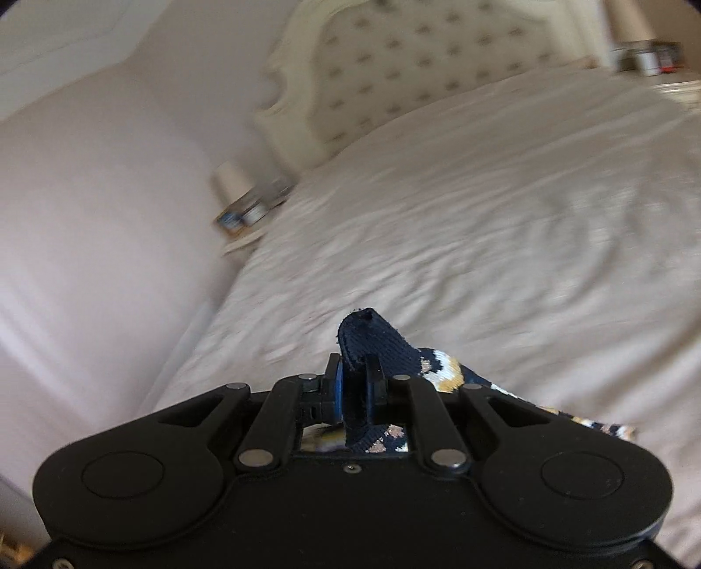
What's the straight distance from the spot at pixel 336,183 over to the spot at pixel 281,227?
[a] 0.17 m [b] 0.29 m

[b] 0.29 m

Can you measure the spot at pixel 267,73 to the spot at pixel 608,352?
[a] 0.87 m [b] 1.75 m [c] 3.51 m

[b] 1.75 m

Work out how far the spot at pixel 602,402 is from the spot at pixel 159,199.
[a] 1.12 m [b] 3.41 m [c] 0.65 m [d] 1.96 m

[d] 1.96 m

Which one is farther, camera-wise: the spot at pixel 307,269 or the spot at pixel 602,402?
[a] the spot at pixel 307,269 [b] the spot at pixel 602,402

[a] the spot at pixel 307,269

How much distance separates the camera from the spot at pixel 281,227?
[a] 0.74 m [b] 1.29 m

[b] 1.29 m

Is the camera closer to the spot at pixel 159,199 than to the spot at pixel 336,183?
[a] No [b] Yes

[a] No

